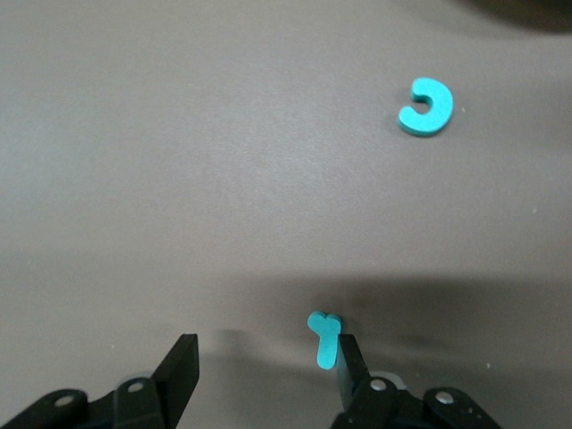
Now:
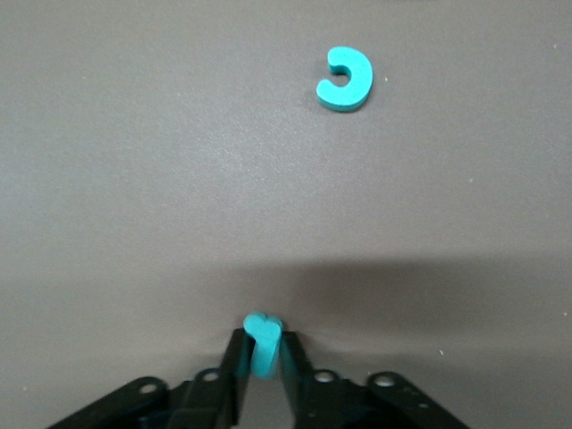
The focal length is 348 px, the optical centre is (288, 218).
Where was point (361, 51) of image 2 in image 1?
[444, 83]
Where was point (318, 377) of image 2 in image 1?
on the gripper
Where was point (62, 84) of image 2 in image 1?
[170, 88]
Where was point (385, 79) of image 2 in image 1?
[462, 110]
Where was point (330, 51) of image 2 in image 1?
[415, 81]
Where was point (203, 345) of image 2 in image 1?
[269, 331]
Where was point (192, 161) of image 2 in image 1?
[277, 166]
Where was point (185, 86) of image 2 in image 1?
[278, 99]
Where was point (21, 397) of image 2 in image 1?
[108, 354]
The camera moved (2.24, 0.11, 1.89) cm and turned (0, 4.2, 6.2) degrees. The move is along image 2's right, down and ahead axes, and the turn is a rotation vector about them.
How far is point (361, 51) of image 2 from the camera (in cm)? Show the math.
In image 1: (444, 83)
Lens distortion: small
With the camera's turn undone = (444, 83) rotated by (0, -4.2, -6.2) degrees = (399, 72)
Shift in x = 399 - 361 = 38 px
Pixels from centre = 399 - 288 = 111 px
Depth = (focal length * move right - pixels from centre * move ahead) / shift = (348 * 2.24 - 111 * 1.89) / 38 = (779.52 - 209.79) / 38 = 569.73 / 38 = 15.0 cm
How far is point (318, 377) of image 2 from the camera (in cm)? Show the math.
In image 1: it moves with the camera, so can't triangulate
Depth ~ 11.6 cm
